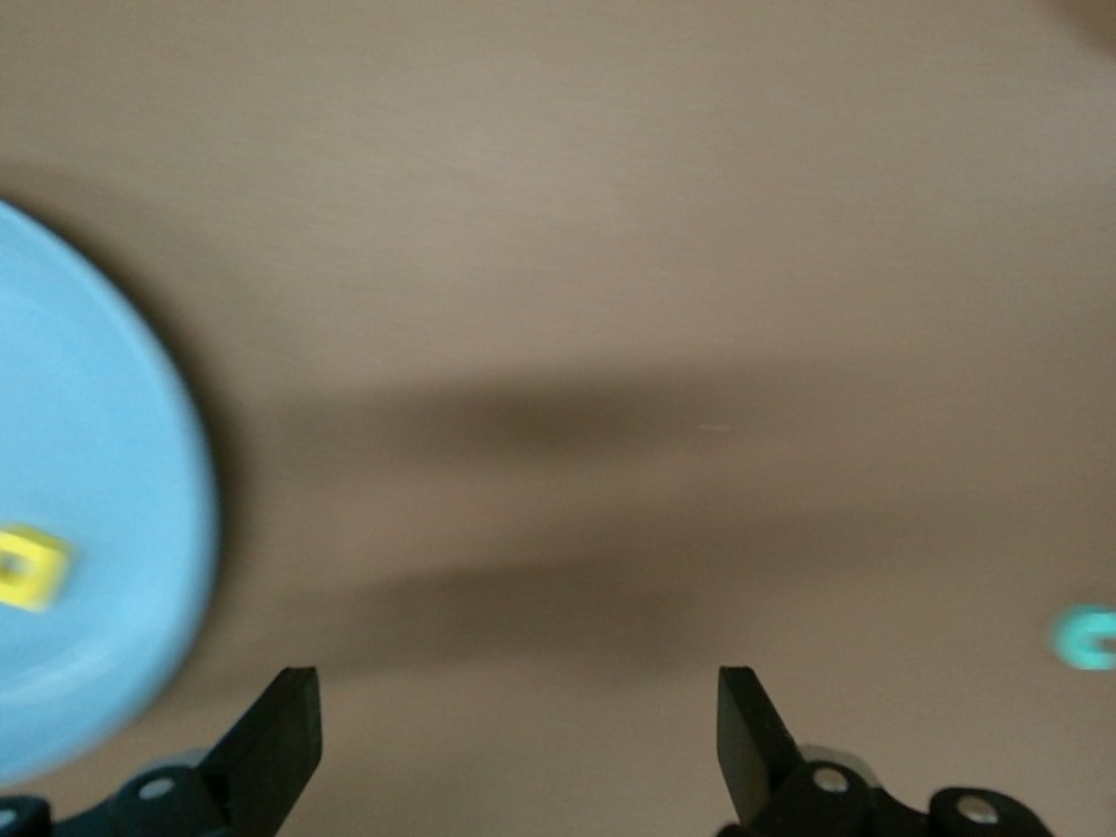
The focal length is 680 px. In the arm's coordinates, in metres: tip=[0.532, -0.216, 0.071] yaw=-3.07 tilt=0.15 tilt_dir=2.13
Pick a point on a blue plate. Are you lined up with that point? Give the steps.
Blue plate: at (107, 475)
Where the gripper would land: (518, 551)
Offset right in the image ≈ -0.133 m
Offset up in the image ≈ 0.036 m
Image right, in the arm's axes = (cos(yaw), sin(yaw)) = (cos(-3.07), sin(-3.07)) = (-0.997, -0.072)
Image up, in the arm's axes = (-sin(yaw), cos(yaw)) = (0.072, -0.997)
Move = offset right × image right + offset up × image up = -0.133 × (-0.997, -0.072) + 0.036 × (0.072, -0.997) = (0.135, -0.026) m
Target = tip + move = (0.532, -0.216) + (0.135, -0.026) = (0.667, -0.242) m
Length of the move = √(0.135² + (-0.026)²) = 0.137 m
Lined up (within 0.02 m)? 0.137 ≥ 0.02, so no
